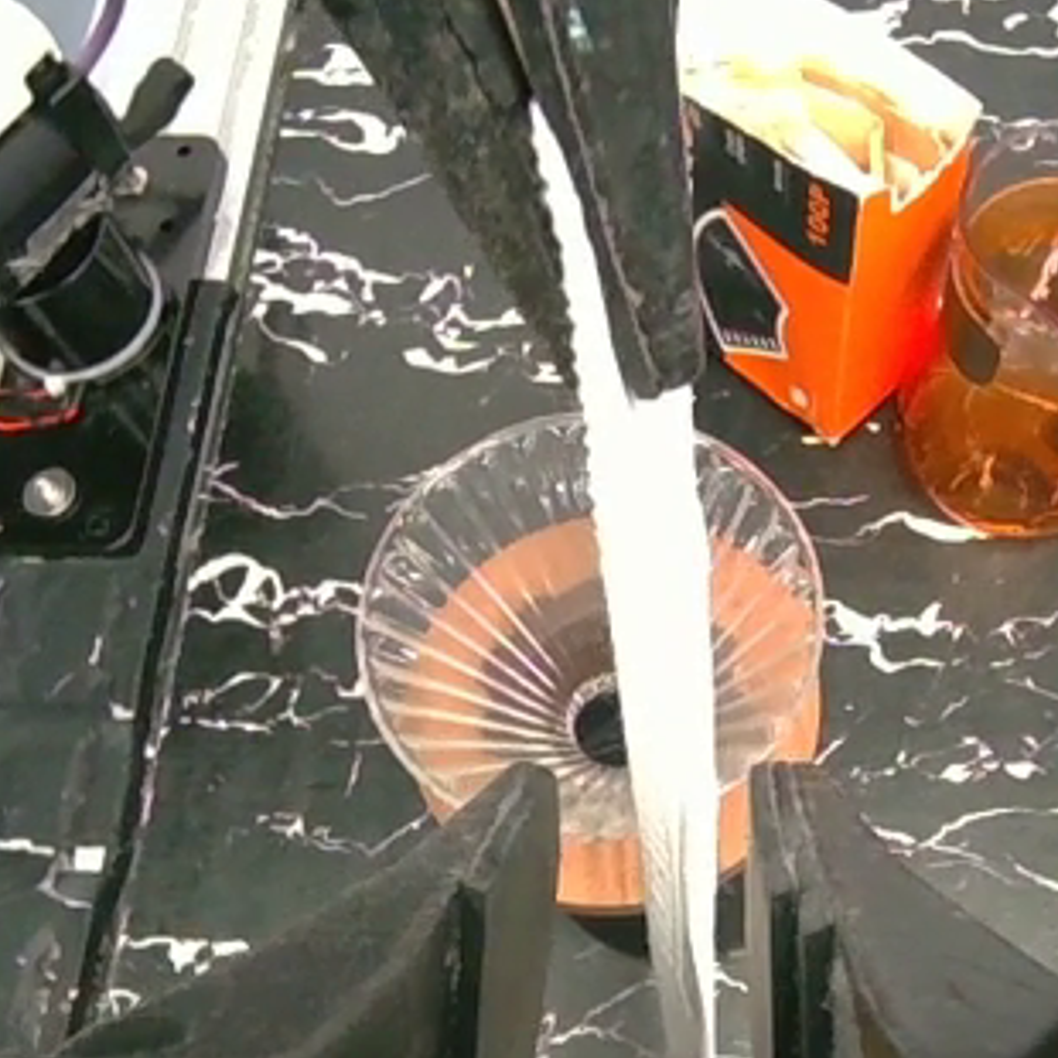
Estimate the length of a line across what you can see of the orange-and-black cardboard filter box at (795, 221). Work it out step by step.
Real span ≈ 13.9 cm
Opposite edges: (762, 390), (837, 9)
Span in the image = √((837 − 762)² + (390 − 9)²) = 388 px
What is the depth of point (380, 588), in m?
0.286
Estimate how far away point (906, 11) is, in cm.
59.4
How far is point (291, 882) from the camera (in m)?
0.457
